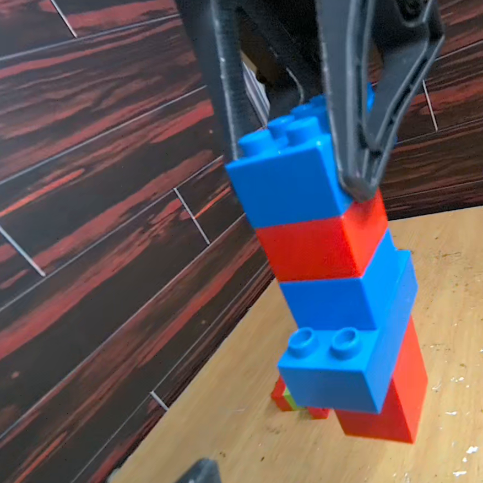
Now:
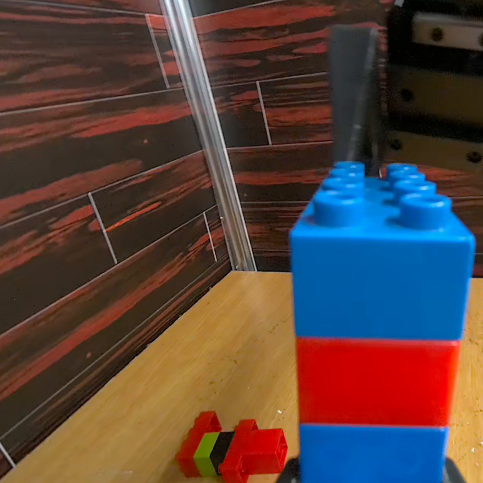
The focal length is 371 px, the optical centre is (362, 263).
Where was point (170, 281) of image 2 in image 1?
[257, 251]
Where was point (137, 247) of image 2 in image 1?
[223, 227]
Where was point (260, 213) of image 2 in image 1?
hidden
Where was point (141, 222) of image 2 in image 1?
[222, 204]
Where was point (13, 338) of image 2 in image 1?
[144, 314]
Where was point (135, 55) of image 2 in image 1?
[187, 54]
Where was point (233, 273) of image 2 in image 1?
hidden
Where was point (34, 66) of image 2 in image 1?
[109, 91]
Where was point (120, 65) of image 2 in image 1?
[175, 68]
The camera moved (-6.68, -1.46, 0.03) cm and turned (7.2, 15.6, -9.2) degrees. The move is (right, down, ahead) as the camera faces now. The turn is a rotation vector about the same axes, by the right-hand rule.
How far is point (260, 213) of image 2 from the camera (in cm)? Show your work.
In image 1: hidden, so can't triangulate
Depth by eye ≈ 82.6 cm
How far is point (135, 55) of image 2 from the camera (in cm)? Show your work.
In image 1: (187, 54)
Lens distortion: small, but non-square pixels can throw off triangulation
Depth by eye ≈ 62.1 cm
